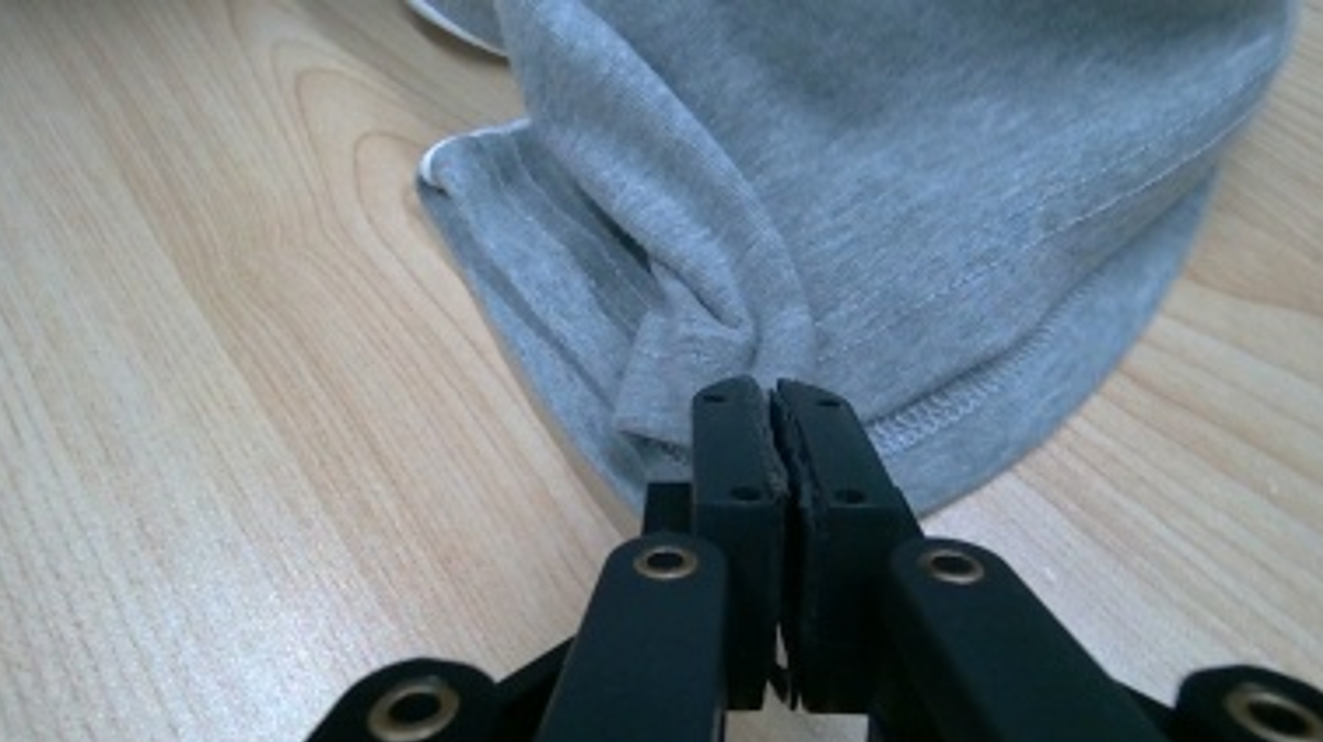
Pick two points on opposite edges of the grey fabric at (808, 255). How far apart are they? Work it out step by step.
True span ~ 14.4 cm
Opposite edges: (456, 255), (1184, 255)
Span in the image = 1184 - 456 = 728 px
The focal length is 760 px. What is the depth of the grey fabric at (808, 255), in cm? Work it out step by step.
Distance from the camera = focal length * true span / span in the image = 760 * 14.4 / 728 = 15.0 cm
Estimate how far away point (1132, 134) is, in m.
0.146
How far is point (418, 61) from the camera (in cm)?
18.0
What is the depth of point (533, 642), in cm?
11.1
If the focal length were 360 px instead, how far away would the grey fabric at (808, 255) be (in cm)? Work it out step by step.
Distance from the camera = focal length * true span / span in the image = 360 * 14.4 / 728 = 7.1 cm
